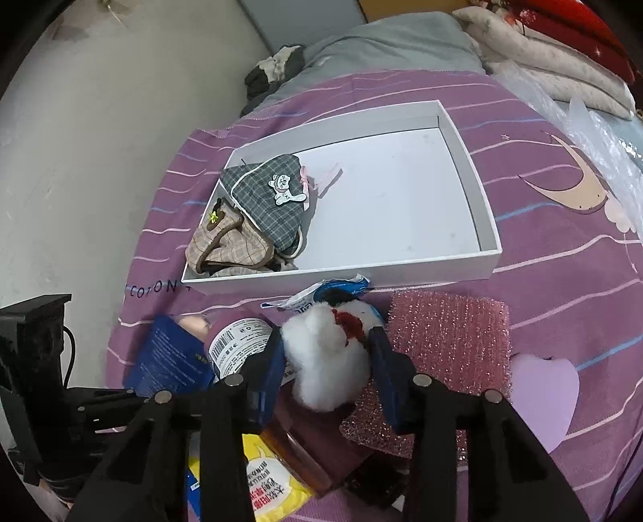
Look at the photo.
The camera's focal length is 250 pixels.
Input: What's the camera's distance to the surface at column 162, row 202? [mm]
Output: Around 317 millimetres
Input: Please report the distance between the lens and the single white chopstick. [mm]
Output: Single white chopstick not found
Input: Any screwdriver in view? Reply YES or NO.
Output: NO
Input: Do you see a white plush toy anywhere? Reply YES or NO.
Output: YES
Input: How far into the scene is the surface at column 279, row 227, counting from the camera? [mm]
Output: Around 198 millimetres
